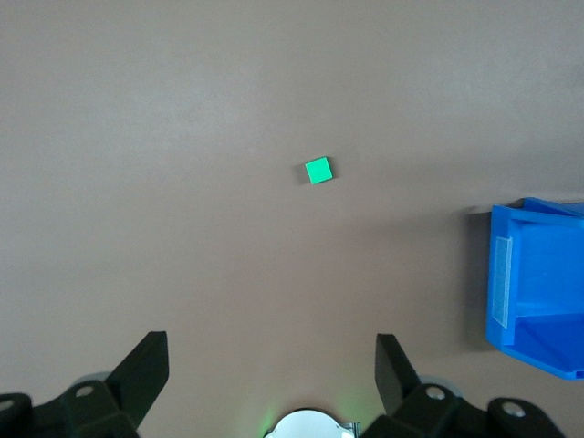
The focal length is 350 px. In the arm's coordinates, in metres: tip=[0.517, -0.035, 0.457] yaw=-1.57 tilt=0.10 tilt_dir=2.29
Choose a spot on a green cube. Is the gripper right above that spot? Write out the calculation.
Green cube: pixel (319, 168)
Spot straight below the gripper: (307, 220)
Offset right in the picture ≈ 0.022 m
Offset up in the picture ≈ 0.087 m
Picture right, in the arm's axes = (cos(yaw), sin(yaw)) = (cos(-1.57), sin(-1.57)) = (0.001, -1.000)
Picture up, in the arm's axes = (-sin(yaw), cos(yaw)) = (1.000, 0.001)
Move = offset right * picture right + offset up * picture up = 0.022 * (0.001, -1.000) + 0.087 * (1.000, 0.001) = (0.087, -0.022) m
New position = tip + move = (0.517, -0.035) + (0.087, -0.022) = (0.604, -0.057) m
Length of the move = sqrt(0.087^2 + (-0.022)^2) = 0.090 m
Lined up (within 0.02 m)? 0.090 >= 0.02, so no
